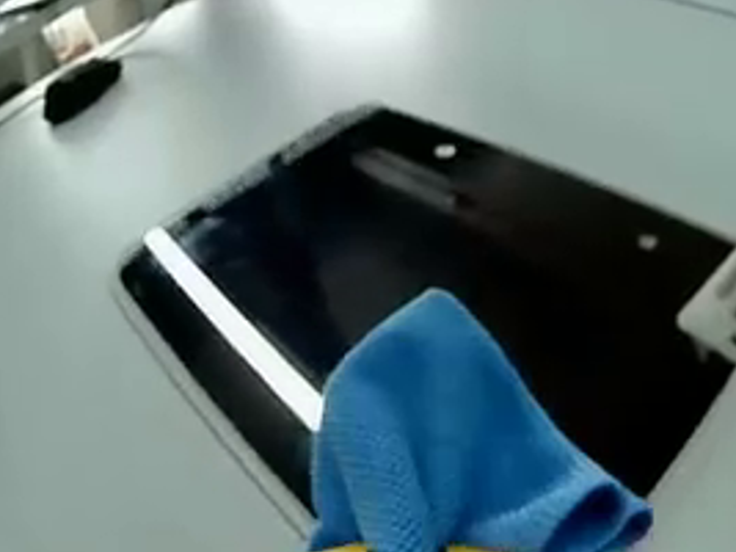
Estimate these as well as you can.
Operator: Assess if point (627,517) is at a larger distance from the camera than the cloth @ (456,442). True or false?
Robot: False.
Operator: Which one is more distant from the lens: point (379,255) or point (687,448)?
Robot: Point (379,255).
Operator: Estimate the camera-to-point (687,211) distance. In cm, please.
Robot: 19.7 centimetres.
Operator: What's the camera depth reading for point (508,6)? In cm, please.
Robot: 39.7 centimetres.
